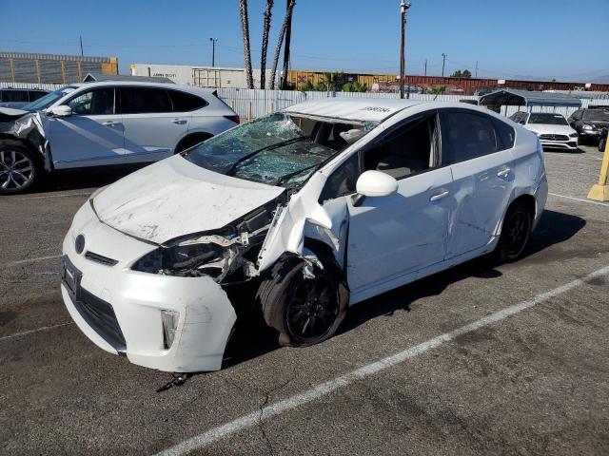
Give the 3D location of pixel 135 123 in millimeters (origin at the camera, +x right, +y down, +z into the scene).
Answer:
(-2681, -1654, 8336)

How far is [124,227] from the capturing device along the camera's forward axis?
10.5 ft

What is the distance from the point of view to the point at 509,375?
10.7 feet

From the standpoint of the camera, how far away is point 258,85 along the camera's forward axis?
52094 millimetres

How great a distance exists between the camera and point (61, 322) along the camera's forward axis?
12.3ft

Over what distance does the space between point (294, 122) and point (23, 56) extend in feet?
144

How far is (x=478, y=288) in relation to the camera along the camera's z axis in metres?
4.66

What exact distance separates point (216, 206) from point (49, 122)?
19.0 feet

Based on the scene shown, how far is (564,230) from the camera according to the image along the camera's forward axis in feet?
22.1

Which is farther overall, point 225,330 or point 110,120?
point 110,120

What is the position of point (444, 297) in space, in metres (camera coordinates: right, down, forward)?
(1.18, 0.59, 4.41)

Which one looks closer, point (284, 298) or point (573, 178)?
point (284, 298)

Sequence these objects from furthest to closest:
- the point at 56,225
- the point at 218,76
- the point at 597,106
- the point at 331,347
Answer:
the point at 218,76 → the point at 597,106 → the point at 56,225 → the point at 331,347

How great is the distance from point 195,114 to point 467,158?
563 centimetres

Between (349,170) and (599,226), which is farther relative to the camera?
(599,226)

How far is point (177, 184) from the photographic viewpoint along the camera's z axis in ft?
11.9

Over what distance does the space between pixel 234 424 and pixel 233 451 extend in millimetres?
204

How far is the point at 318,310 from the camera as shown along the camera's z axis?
3.43 meters

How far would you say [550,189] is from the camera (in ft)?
32.1

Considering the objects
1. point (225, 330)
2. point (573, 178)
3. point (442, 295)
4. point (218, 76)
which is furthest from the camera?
point (218, 76)

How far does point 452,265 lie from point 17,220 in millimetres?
5173

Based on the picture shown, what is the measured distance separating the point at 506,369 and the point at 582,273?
236 centimetres

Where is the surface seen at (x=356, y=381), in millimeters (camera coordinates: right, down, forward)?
(309, 915, 3127)
